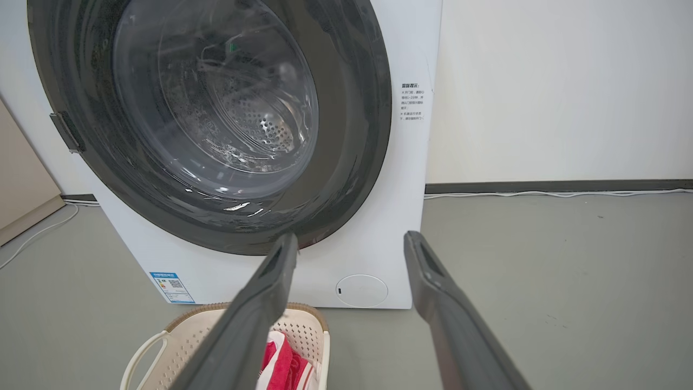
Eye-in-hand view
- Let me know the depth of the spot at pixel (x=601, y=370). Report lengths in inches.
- 16.7 in
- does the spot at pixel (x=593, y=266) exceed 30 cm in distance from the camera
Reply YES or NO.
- YES
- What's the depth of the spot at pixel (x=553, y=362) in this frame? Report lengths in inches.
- 17.5 in
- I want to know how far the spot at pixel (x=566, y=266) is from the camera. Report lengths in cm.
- 59.2 cm
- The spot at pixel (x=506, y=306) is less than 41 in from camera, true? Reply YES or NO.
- YES
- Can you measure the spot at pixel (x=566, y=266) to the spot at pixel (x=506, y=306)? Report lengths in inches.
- 7.8 in
